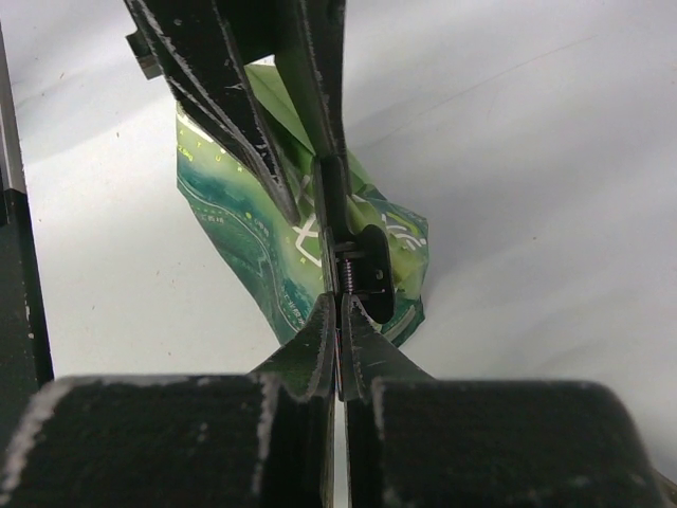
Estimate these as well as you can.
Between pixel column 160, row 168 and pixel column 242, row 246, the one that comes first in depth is pixel column 242, row 246.
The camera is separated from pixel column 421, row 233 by 23.6 cm.
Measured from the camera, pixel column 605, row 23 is 39.0 cm away.
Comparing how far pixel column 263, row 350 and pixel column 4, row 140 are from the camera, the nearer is pixel column 263, row 350.
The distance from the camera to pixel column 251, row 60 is 19.1 cm.
